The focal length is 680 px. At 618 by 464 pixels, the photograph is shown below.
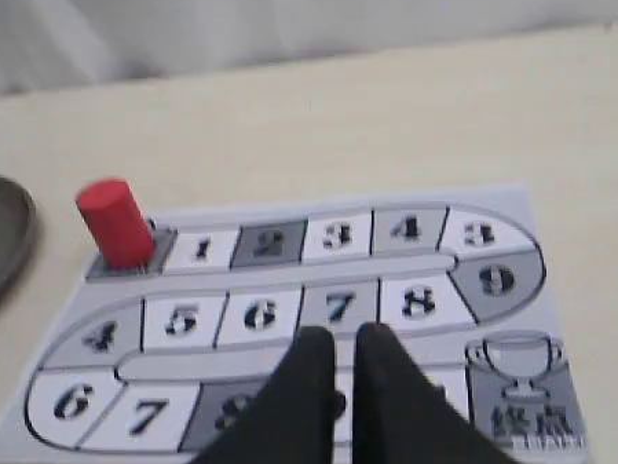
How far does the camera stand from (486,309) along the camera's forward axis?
367 mm

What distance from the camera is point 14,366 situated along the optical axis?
1.313ft

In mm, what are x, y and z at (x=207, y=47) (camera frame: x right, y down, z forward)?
(-100, -182, 669)

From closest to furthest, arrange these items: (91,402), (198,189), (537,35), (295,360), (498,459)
(498,459), (295,360), (91,402), (198,189), (537,35)

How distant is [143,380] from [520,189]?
0.865 feet

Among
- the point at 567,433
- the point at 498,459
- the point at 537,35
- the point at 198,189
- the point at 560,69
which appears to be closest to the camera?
the point at 498,459

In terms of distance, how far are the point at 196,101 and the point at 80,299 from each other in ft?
0.867

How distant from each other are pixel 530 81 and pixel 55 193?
15.63 inches

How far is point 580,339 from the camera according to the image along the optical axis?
342 mm

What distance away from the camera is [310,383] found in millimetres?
94

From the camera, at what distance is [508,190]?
0.446 metres

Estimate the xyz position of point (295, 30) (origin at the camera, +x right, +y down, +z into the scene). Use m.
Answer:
(-0.013, -0.193, 0.647)

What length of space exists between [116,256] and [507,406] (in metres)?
0.263

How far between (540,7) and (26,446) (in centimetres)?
53.3

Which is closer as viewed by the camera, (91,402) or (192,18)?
(91,402)

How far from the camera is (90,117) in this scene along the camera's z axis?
650 millimetres

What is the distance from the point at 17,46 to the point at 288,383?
0.694 meters

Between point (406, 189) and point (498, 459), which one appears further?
point (406, 189)

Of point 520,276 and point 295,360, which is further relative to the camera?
point 520,276

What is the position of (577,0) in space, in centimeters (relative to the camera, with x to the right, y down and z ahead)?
(23.9, -20.6, 59.9)

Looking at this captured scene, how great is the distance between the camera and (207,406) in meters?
0.350

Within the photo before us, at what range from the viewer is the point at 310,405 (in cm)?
8.8

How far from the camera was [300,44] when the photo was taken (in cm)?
65.6
